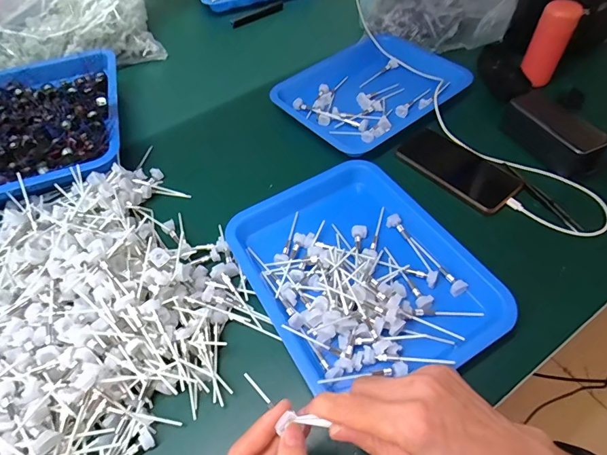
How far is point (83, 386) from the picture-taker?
1.083ft

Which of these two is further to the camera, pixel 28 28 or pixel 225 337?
pixel 28 28

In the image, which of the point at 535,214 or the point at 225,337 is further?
the point at 535,214

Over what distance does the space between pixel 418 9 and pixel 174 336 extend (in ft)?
2.356

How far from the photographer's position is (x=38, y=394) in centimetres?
33.7

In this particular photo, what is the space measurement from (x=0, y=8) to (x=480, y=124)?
89.7cm

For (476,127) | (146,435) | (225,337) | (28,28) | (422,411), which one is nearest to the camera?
(422,411)

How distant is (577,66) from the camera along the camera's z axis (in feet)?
2.447

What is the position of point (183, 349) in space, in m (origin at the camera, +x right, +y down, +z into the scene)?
(-0.120, 0.121, 0.380)

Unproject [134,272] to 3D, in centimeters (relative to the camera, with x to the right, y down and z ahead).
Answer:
(-18.4, 4.9, 41.6)

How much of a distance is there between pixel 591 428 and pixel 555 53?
0.960m

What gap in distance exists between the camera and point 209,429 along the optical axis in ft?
1.199

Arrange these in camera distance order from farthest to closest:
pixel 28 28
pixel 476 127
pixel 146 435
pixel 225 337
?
pixel 28 28 → pixel 476 127 → pixel 225 337 → pixel 146 435

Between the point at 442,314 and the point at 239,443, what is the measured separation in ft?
0.821

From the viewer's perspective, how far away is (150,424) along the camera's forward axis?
1.191 ft

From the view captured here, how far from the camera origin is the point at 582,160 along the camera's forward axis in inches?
19.43

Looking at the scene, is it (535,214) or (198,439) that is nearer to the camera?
(198,439)

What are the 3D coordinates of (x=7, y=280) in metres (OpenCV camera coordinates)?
(-0.337, 0.061, 0.435)

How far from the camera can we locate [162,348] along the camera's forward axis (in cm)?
37.5

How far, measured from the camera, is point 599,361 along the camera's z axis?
119.6 centimetres

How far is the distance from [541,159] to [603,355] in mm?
1023

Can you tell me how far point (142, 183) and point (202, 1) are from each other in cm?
59.0

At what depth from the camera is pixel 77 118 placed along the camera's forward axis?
597 mm
